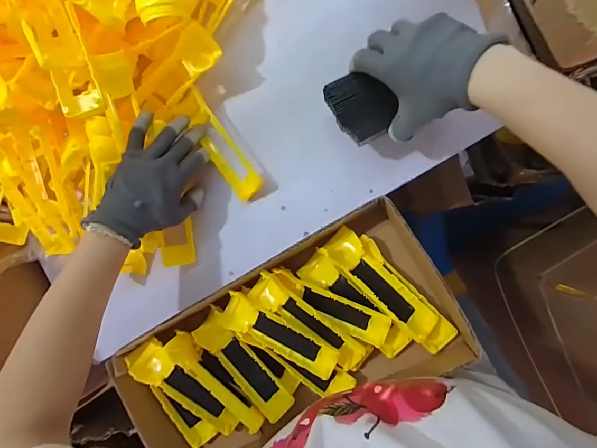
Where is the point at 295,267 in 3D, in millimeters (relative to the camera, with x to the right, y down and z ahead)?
(-4, 59, 479)

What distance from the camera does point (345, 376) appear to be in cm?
45.1

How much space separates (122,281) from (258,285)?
21.3 centimetres

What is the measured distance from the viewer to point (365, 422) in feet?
0.903

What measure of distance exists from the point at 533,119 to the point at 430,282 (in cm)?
59.8

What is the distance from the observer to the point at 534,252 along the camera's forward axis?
67.6 cm

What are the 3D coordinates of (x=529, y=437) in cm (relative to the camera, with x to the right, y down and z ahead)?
(16.2, 14.9, 24.4)

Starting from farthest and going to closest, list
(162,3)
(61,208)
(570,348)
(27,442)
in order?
(570,348), (61,208), (162,3), (27,442)

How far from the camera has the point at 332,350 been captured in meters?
0.437

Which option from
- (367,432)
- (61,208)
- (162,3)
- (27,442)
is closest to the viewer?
(367,432)

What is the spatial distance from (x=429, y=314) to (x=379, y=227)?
12.5 centimetres

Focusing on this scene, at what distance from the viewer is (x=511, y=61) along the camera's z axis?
10.48 inches

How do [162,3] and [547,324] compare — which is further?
[547,324]

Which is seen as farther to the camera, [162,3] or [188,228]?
[188,228]

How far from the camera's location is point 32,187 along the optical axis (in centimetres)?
45.3

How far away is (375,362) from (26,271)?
50.8cm

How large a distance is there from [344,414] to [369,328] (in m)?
0.165

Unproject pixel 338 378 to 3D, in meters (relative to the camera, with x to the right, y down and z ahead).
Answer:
(0.052, 0.201, 0.454)

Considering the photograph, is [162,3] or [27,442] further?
[162,3]

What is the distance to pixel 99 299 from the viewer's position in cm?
36.4

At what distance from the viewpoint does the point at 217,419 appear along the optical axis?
493 millimetres

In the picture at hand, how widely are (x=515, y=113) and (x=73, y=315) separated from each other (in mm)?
438

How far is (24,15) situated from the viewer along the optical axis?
1.141 ft
